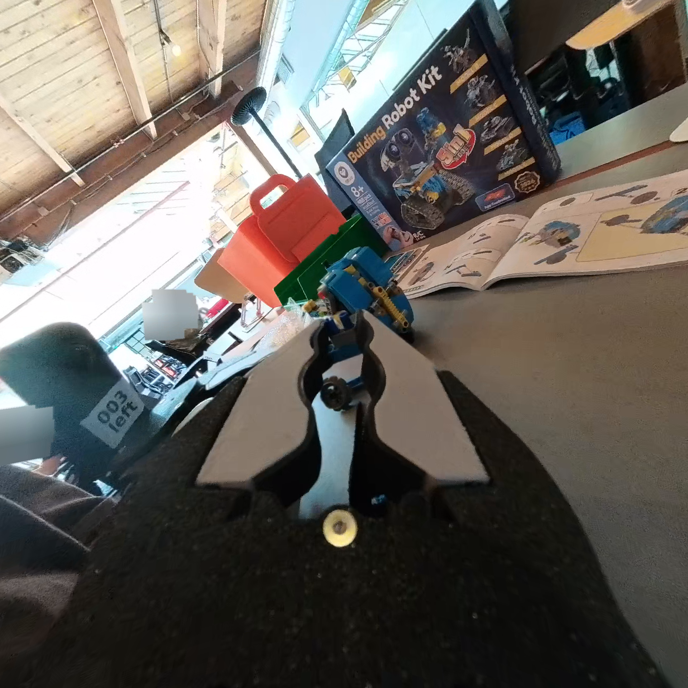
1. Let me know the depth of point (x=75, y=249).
4.40 meters
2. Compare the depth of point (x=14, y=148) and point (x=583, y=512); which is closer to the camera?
Point (x=583, y=512)
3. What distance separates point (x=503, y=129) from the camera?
0.37 meters
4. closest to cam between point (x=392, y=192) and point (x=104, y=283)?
Point (x=392, y=192)
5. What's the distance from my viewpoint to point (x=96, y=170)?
4.04 meters
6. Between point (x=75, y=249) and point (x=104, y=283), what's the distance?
0.68 meters
